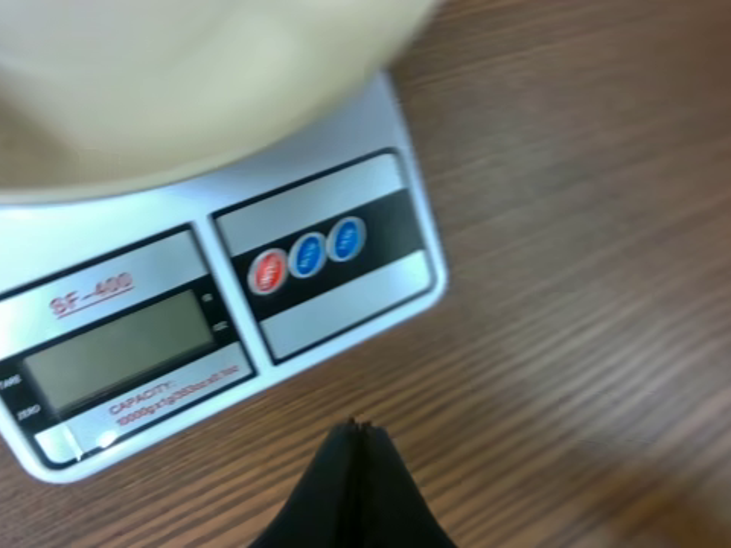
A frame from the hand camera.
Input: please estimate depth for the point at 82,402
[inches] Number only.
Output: 5.8
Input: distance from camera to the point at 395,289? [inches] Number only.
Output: 7.1
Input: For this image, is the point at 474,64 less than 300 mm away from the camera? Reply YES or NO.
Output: YES
